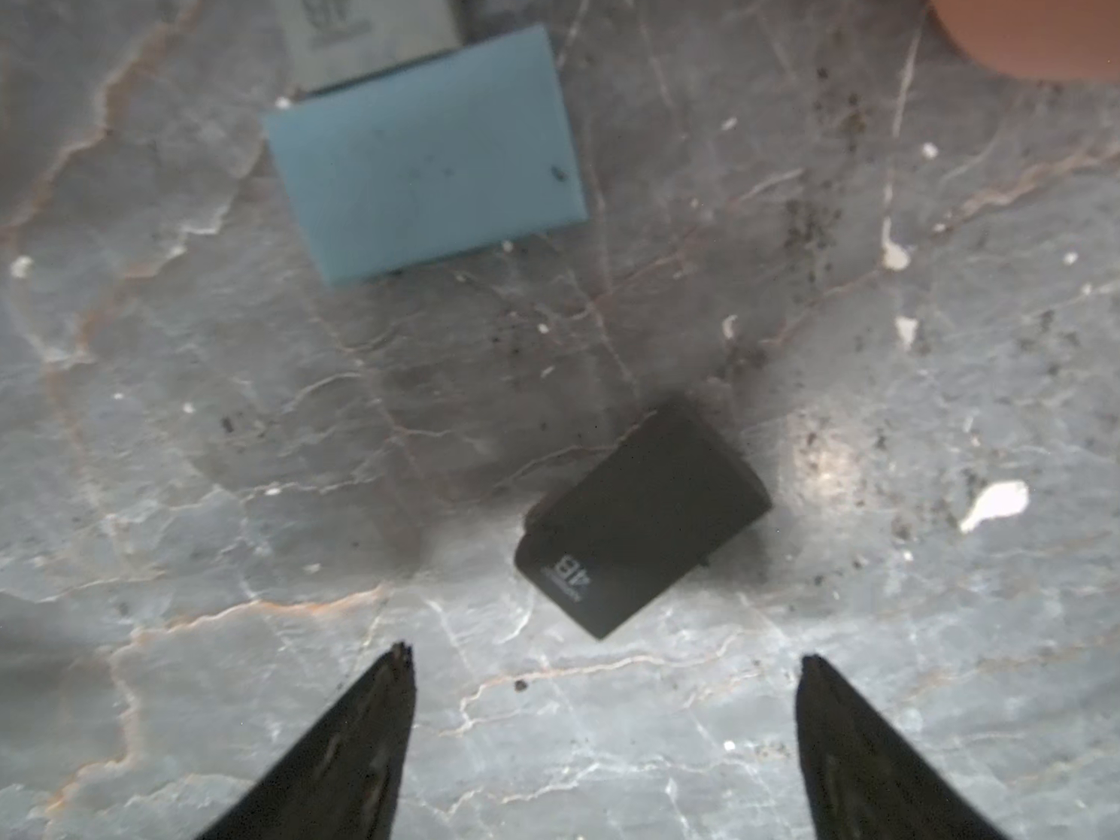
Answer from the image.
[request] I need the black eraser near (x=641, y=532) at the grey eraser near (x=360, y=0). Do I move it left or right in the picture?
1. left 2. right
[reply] 1. left
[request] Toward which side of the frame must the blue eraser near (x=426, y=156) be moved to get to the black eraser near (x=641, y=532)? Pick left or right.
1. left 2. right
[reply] 2. right
